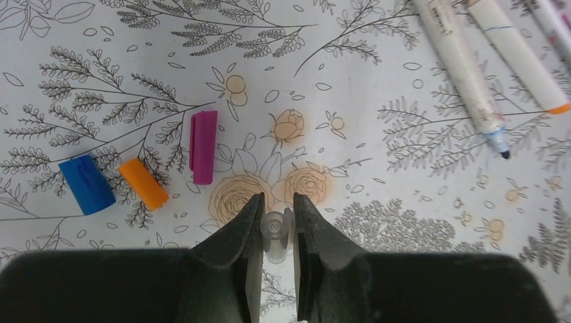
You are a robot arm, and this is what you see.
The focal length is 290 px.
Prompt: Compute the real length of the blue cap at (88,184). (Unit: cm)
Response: 3.0 centimeters end to end.

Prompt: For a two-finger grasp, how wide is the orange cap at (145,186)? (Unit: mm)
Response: It measures about 12 millimeters.

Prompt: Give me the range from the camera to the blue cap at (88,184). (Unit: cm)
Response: Estimated at 15.3 centimeters.

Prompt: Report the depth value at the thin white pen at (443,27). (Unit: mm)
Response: Depth: 158 millimeters.

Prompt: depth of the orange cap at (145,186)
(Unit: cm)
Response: Estimated at 16.1 centimeters.

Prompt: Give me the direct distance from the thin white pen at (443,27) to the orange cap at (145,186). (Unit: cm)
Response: Straight line: 18.7 centimeters.

